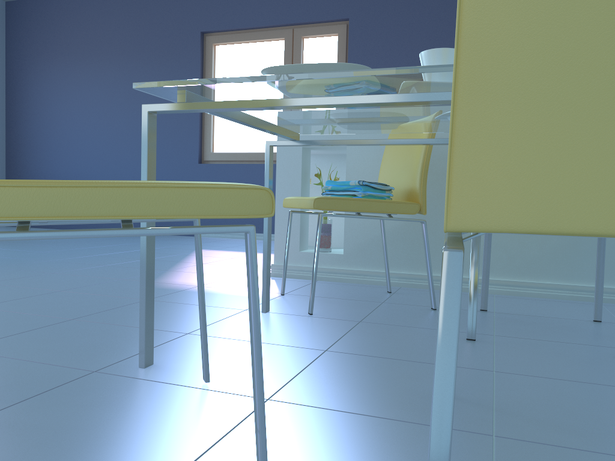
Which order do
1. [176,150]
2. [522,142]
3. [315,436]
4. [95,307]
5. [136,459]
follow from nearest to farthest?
1. [522,142]
2. [136,459]
3. [315,436]
4. [95,307]
5. [176,150]

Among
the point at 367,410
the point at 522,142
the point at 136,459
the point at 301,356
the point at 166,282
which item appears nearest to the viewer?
the point at 522,142

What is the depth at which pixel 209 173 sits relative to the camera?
202 inches

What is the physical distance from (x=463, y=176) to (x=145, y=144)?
2.40ft

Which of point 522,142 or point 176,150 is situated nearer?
point 522,142

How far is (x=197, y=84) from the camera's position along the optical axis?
102 cm

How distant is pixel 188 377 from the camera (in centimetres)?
107

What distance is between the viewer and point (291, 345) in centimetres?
134

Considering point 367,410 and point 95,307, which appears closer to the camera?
point 367,410

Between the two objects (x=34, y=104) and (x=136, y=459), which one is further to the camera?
(x=34, y=104)

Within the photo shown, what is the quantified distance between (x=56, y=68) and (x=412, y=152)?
16.7 feet

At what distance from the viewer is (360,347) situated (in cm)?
134

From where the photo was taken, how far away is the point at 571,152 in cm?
55

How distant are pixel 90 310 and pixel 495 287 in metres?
1.57

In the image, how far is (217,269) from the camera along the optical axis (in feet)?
9.16

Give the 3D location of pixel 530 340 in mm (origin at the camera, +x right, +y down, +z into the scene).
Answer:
(609, 302, 1457)

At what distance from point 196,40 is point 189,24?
17cm

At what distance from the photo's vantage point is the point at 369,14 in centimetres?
457

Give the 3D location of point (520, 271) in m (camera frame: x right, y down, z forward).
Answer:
(0.88, 0.17, 2.20)

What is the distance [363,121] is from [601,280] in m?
0.95

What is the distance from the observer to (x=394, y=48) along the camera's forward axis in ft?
14.8

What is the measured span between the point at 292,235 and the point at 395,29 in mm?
2746

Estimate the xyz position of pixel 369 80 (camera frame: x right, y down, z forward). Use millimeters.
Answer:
(110, -265, 942)
